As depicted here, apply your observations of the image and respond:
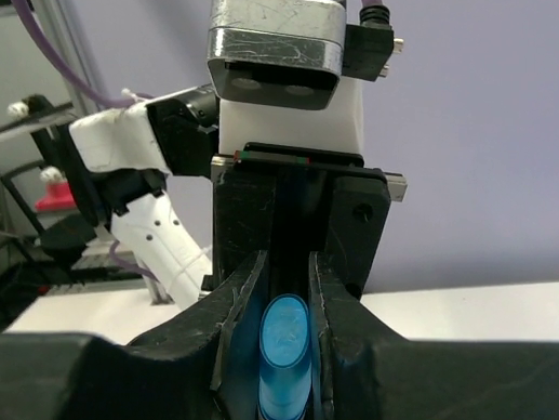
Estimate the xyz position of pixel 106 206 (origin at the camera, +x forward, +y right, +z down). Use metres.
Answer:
(0.470, -0.187, -0.004)

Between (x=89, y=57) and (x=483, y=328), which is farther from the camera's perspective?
(x=89, y=57)

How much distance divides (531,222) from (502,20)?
0.320 meters

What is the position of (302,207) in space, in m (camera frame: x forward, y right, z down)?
(0.159, 0.009, -0.001)

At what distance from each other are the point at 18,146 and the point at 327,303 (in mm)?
2626

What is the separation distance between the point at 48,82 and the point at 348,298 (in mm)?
2443

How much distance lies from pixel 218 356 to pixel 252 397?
1.83 inches

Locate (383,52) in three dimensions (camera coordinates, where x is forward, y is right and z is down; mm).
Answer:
(137, 34, -52)

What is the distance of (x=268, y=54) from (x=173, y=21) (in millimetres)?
562

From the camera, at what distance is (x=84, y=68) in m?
0.667

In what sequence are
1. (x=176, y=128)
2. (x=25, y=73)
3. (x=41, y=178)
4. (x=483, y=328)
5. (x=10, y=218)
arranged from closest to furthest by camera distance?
1. (x=176, y=128)
2. (x=483, y=328)
3. (x=41, y=178)
4. (x=25, y=73)
5. (x=10, y=218)

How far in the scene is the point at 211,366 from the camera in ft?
0.219

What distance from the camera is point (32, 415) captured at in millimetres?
31

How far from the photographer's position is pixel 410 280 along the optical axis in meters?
0.744

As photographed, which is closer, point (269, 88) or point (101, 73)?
point (269, 88)

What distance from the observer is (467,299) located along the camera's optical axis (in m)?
0.622

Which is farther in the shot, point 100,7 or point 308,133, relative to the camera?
point 100,7

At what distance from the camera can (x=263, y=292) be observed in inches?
5.19

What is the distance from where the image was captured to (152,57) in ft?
2.107

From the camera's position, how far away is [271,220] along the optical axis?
0.513 ft

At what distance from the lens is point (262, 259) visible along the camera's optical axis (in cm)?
13.7

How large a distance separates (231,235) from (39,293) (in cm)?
289.0

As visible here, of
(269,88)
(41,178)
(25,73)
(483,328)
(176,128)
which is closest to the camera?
(269,88)
